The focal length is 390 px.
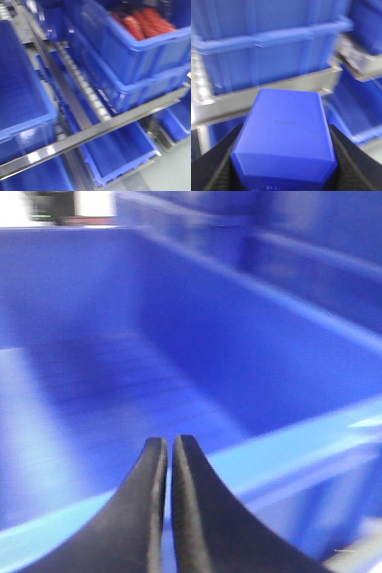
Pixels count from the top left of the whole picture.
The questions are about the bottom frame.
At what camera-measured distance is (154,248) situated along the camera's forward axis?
53.6 cm

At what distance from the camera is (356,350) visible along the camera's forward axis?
30.8 cm

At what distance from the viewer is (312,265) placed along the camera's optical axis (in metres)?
0.624

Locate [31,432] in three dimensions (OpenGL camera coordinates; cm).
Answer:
(-16.9, -5.4, -41.3)

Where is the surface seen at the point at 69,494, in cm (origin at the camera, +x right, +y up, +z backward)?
(-10.8, -10.0, -35.2)

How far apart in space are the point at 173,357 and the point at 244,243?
31.8 centimetres

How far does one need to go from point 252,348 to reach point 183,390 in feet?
0.435

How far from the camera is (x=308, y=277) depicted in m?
0.640

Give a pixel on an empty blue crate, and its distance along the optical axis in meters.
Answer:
[308, 438], 0.206 meters

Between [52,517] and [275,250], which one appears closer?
[52,517]

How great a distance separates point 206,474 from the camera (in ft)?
0.309

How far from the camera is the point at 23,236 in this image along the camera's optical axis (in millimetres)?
488

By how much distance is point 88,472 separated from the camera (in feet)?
1.241

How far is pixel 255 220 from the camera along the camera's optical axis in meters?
0.738

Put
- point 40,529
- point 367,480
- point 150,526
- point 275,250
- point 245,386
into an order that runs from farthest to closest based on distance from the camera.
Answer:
1. point 275,250
2. point 245,386
3. point 367,480
4. point 40,529
5. point 150,526

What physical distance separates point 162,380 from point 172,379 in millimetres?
14

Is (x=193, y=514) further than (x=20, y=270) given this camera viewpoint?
No

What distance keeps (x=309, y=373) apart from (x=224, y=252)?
438mm
